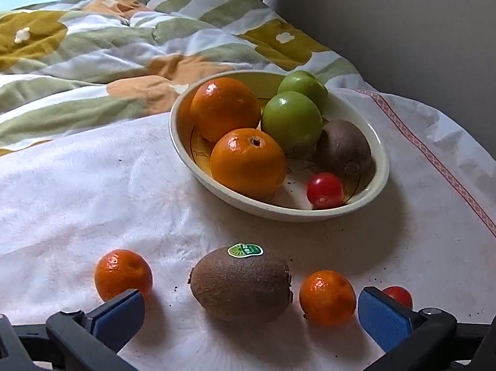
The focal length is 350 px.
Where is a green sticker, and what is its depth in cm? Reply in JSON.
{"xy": [245, 250], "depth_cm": 21.6}
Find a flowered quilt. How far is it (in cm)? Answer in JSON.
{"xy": [45, 64], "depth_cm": 64.7}
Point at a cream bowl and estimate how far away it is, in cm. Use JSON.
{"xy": [381, 173], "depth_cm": 29.5}
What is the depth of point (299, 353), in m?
0.218
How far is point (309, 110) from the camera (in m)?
0.298
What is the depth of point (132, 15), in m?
0.883
